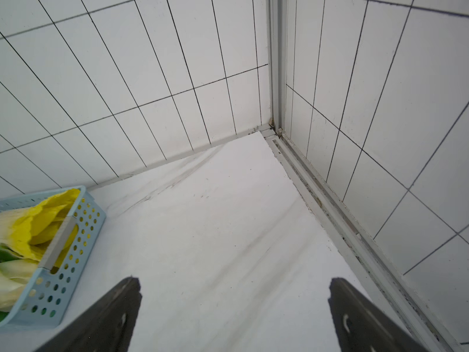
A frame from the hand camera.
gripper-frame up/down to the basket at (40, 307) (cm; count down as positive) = 18
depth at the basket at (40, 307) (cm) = 26
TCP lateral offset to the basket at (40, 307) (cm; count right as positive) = -26
